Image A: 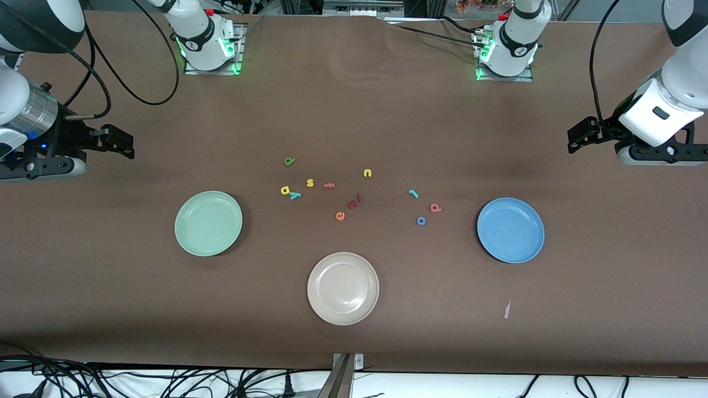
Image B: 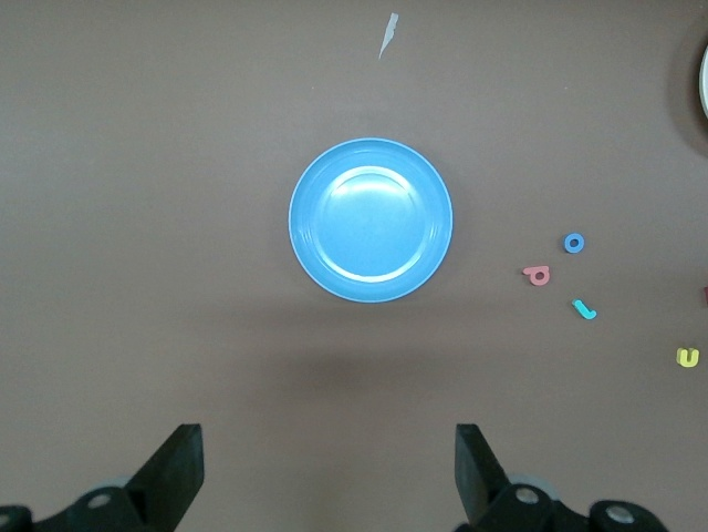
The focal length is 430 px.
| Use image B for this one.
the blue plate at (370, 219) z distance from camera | 53.5 cm |
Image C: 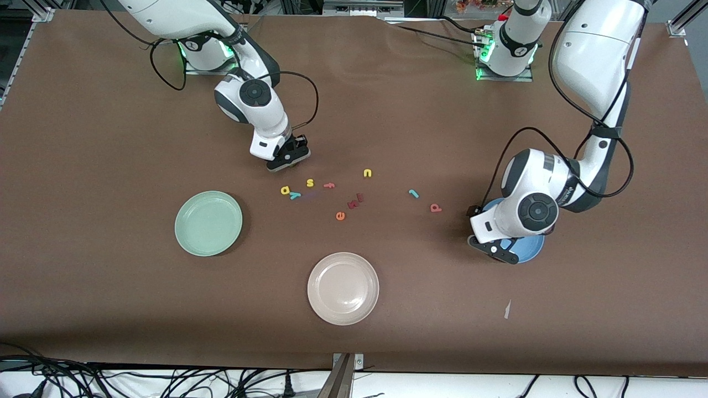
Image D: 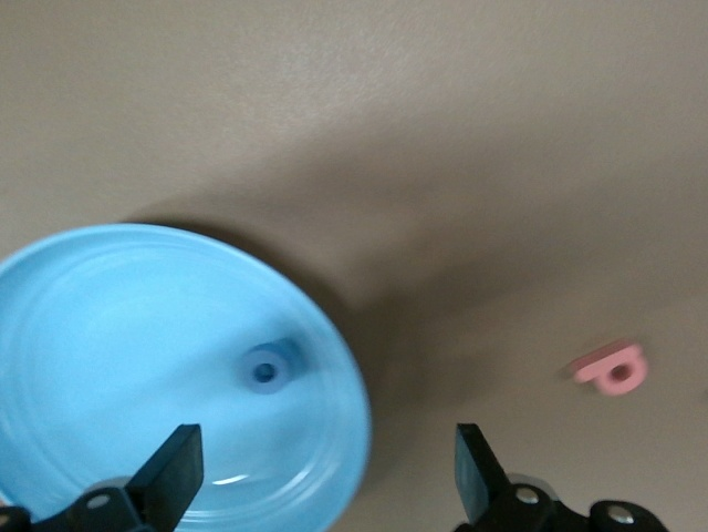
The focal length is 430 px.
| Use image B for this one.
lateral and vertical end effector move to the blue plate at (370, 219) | right: 2.7 cm / up: 9.2 cm |
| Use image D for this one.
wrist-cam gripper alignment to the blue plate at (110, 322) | left: 11.1 cm / up: 3.3 cm |
